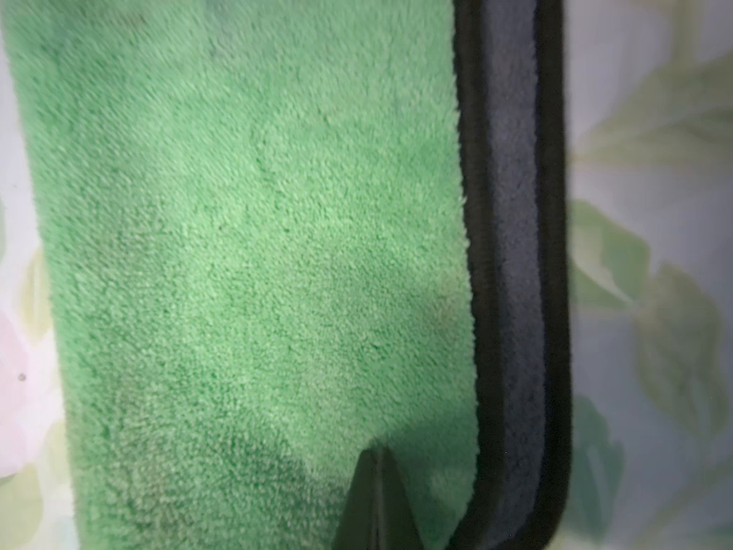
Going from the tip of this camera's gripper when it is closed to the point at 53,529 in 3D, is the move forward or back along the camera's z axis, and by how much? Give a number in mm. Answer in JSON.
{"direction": "forward", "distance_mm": 45}

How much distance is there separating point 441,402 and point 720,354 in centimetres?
7.4

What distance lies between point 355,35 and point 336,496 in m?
0.126

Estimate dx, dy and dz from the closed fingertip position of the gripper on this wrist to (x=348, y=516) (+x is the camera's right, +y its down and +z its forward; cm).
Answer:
(-0.5, -0.4, -2.7)

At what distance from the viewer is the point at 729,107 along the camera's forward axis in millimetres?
77

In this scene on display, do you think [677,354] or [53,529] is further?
[53,529]

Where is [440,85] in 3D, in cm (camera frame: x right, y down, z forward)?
(2.0, -4.8, 8.6)

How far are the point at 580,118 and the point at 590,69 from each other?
0.038 feet

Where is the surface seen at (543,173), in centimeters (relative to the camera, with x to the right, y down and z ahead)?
(4.9, -2.6, 8.6)

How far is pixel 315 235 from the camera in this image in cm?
9.0

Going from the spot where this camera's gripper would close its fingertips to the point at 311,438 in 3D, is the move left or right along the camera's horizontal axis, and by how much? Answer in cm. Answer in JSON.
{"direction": "left", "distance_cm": 1.8}

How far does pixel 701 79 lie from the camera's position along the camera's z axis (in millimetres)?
77

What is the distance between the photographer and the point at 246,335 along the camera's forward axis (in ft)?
0.310

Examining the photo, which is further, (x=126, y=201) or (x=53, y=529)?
(x=53, y=529)

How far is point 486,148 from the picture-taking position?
3.42 inches

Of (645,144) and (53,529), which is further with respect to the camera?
(53,529)

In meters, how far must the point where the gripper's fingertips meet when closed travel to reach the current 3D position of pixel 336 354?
0.032

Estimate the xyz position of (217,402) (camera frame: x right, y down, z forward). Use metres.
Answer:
(-0.047, 0.037, 0.096)

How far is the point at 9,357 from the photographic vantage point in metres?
0.134

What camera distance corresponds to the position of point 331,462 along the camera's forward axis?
0.094 m

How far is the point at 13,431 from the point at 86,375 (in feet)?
0.300

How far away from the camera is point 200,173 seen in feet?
0.303

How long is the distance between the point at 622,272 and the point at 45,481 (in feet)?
0.785

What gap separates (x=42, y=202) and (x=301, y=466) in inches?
4.43

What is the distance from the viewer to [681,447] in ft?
0.279
